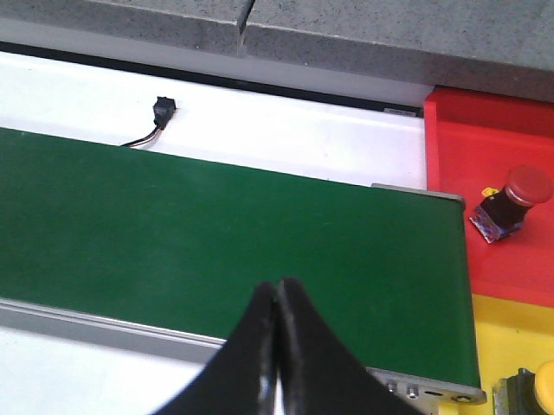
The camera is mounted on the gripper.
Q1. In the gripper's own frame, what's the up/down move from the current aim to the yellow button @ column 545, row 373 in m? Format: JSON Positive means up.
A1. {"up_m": -0.131}

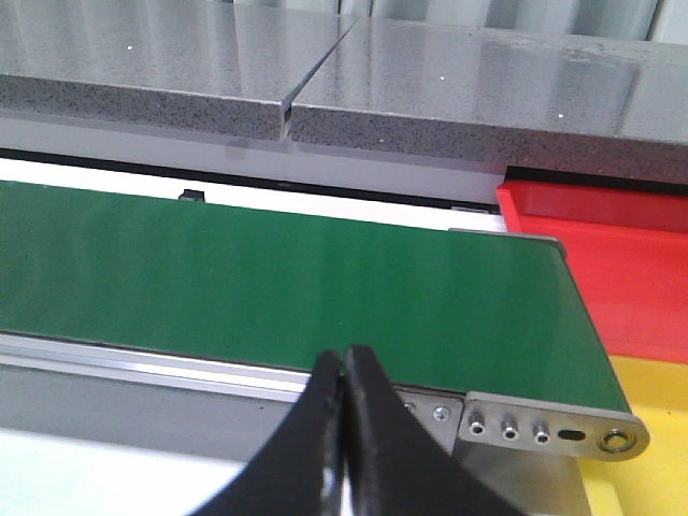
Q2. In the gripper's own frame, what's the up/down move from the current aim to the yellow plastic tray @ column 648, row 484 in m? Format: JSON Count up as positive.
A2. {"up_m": -0.147}

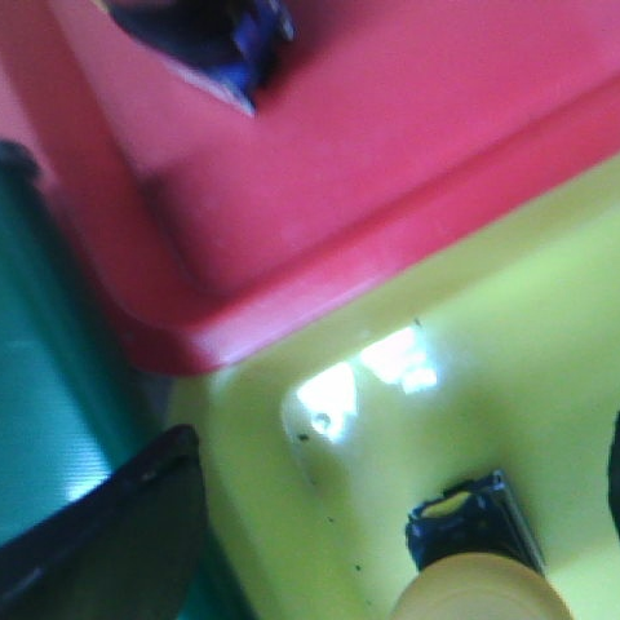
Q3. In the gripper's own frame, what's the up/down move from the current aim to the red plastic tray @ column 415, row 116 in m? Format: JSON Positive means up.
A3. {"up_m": 0.052}

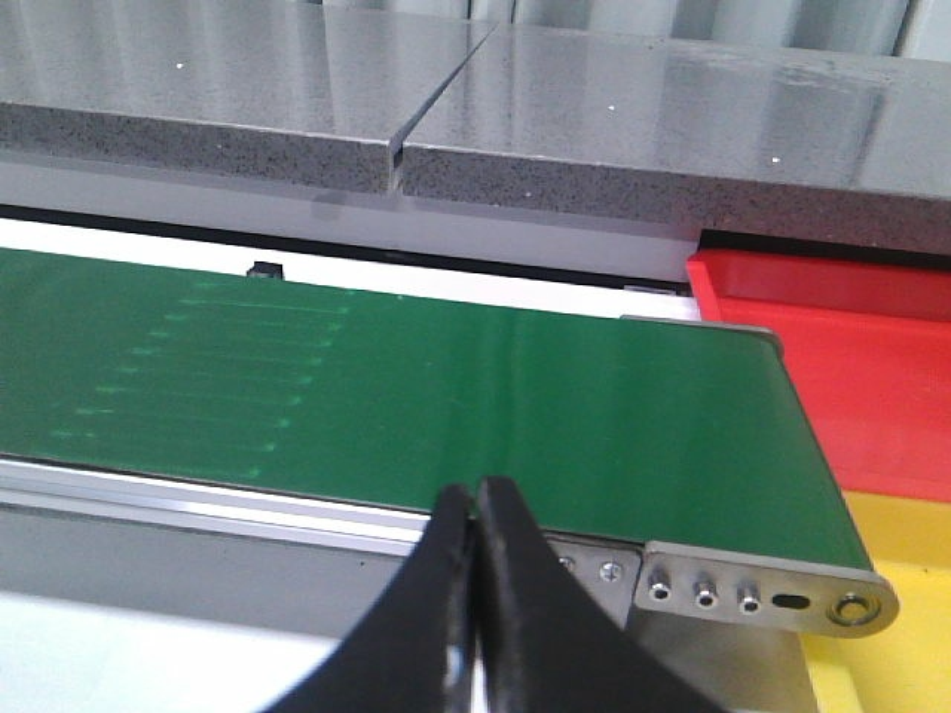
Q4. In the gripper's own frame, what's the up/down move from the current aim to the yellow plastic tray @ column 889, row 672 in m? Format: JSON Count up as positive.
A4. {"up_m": -0.148}

